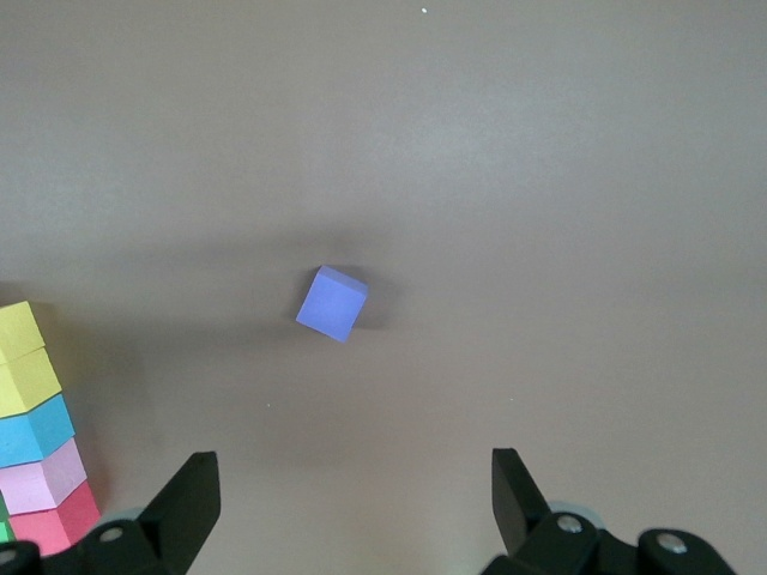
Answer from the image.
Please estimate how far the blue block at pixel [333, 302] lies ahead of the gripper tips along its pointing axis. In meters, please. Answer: 0.344 meters
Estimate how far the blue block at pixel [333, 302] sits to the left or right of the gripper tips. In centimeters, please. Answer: Left 4.3 centimeters
